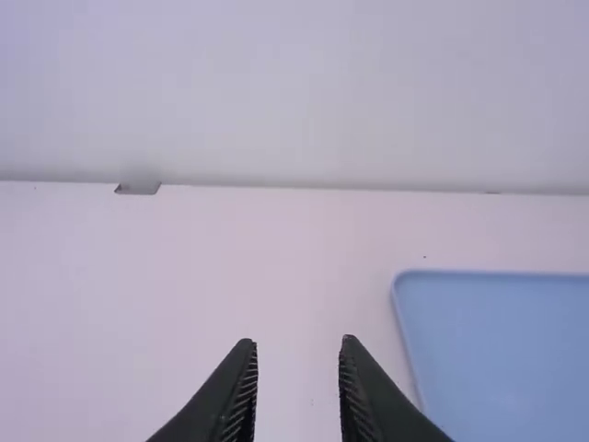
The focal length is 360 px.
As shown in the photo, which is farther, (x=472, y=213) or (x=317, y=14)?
(x=472, y=213)

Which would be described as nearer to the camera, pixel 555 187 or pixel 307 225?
pixel 307 225

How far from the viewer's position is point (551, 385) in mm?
314

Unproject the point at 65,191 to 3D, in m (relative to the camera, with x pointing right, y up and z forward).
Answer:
(-0.350, 0.051, 0.545)

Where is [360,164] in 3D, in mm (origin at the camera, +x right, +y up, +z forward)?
(104, 98, 580)

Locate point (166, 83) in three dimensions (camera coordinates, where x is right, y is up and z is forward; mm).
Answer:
(-183, 201, 507)

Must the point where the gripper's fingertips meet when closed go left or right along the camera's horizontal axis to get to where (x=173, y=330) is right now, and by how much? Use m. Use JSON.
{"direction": "left", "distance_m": 0.119}

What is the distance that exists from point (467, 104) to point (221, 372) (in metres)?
0.561

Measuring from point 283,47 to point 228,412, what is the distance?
1.642 feet

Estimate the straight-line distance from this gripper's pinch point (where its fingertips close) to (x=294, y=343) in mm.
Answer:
258

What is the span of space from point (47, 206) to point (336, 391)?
0.472 m

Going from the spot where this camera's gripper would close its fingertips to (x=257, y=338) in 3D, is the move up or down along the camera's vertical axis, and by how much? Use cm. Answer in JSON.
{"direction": "down", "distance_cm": 7.3}

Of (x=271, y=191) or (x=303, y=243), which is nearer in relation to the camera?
(x=303, y=243)

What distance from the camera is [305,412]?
0.289m

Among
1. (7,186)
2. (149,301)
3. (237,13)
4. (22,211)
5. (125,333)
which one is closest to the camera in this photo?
(125,333)

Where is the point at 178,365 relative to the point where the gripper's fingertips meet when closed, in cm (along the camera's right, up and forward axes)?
(-10.5, -8.9, 22.5)

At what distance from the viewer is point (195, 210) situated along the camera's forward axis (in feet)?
1.691

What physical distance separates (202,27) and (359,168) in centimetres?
30.5

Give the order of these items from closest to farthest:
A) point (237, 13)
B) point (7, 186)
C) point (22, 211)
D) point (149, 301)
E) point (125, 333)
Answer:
point (125, 333) → point (149, 301) → point (237, 13) → point (22, 211) → point (7, 186)

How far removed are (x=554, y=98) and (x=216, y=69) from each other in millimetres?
486

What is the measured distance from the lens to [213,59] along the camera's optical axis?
49.0 cm

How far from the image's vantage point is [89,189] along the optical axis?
555mm

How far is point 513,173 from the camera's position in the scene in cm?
58.8

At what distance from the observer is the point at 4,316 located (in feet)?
1.164

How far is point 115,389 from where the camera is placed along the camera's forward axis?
29.9 cm

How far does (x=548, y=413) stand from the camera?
29.3 cm

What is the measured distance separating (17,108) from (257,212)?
38.8 centimetres
